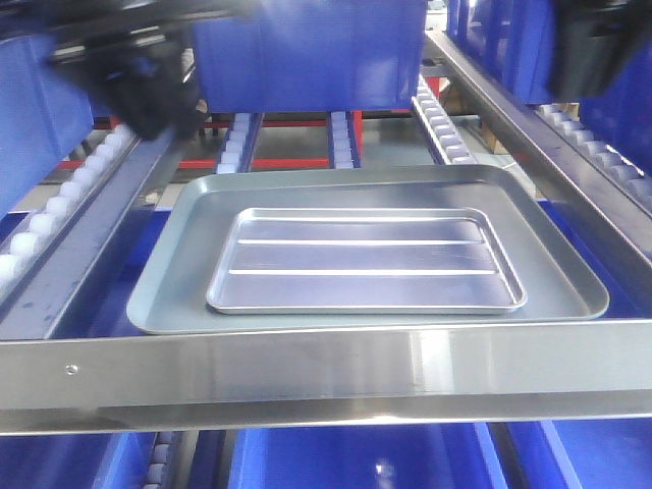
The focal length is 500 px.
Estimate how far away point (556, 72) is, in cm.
31.1
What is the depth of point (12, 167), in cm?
52.8
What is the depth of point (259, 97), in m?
0.76
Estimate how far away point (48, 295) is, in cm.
37.9
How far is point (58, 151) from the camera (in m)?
0.61
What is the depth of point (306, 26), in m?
0.71
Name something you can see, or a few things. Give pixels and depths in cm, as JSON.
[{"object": "silver ribbed metal tray", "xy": [269, 260], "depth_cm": 43.3}, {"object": "steel front shelf rail", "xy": [448, 373], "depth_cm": 35.4}, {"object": "centre-left white roller track", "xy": [236, 152], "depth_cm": 67.4}]
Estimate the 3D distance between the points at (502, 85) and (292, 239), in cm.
51.2
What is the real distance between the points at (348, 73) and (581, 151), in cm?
34.0
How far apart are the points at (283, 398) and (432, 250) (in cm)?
18.1
